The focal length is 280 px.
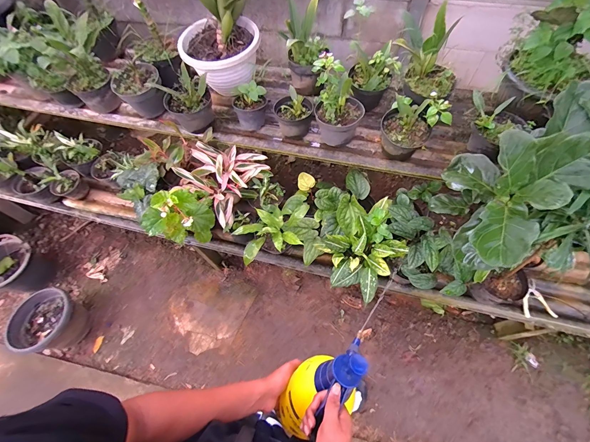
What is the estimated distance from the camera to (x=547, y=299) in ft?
3.59

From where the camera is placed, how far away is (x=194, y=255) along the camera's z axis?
5.654ft

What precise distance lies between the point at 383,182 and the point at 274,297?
39.48 inches

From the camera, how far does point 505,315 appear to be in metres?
1.09

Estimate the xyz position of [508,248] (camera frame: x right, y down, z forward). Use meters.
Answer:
(0.483, 0.063, 0.624)

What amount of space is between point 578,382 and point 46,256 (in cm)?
301.7

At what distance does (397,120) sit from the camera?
100.5 cm

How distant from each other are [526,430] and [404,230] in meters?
1.10

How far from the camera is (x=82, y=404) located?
11.83 inches

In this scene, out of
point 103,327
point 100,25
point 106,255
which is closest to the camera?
point 100,25

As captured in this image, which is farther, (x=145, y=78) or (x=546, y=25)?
(x=145, y=78)

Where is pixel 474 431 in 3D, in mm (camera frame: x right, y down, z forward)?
(785, 919, 1216)

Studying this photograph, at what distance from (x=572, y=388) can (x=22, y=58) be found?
279.3cm

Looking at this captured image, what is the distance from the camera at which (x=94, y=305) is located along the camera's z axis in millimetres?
1650

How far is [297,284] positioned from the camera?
160.8 centimetres

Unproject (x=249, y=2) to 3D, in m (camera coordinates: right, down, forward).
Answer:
(-0.228, -1.109, 1.428)

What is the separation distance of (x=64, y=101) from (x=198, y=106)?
752 millimetres

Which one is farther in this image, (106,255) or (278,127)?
(106,255)

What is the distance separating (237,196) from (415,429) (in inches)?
50.16

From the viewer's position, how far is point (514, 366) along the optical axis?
4.298ft

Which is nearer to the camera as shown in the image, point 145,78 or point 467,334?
point 145,78

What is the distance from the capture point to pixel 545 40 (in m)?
0.84

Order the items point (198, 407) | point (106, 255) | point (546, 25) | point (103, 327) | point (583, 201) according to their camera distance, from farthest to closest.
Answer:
1. point (106, 255)
2. point (103, 327)
3. point (546, 25)
4. point (583, 201)
5. point (198, 407)
